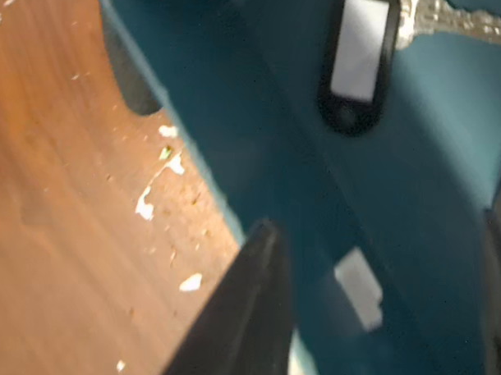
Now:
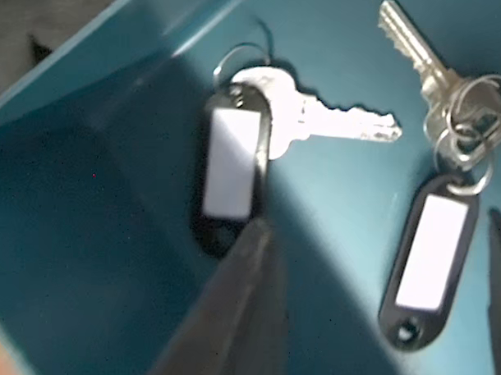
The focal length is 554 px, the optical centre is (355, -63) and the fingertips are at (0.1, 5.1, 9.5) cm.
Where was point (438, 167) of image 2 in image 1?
out of view
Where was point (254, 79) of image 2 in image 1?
out of view
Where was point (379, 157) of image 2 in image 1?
out of view
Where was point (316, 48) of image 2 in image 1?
out of view
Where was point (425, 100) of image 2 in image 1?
out of view
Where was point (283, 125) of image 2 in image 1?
[410, 19]
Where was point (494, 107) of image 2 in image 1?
out of view
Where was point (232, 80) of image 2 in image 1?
out of view
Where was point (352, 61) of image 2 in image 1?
out of view
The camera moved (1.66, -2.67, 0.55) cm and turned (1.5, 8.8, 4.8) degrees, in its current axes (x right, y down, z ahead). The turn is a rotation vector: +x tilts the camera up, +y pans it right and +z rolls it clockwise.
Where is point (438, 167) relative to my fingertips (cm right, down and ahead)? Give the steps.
In image 1: out of view, so can't triangulate
Estimated depth ≈ 18.1 cm
Right of the camera ≈ 2.7 cm
Down from the camera ≈ 7.0 cm
Offset = (right, down, depth) - fingertips = (2.7, 7.0, 18.1) - (0.1, 5.1, 9.5) = (2.6, 1.9, 8.6) cm
Between the fingers? no
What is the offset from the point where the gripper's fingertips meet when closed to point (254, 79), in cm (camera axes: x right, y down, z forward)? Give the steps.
In image 1: out of view, so can't triangulate
Estimated depth ≈ 18.6 cm
Right of the camera ≈ -3.4 cm
Down from the camera ≈ 4.5 cm
Offset = (right, down, depth) - fingertips = (-3.4, 4.5, 18.6) - (0.1, 5.1, 9.5) = (-3.5, -0.6, 9.1) cm
Between the fingers? no
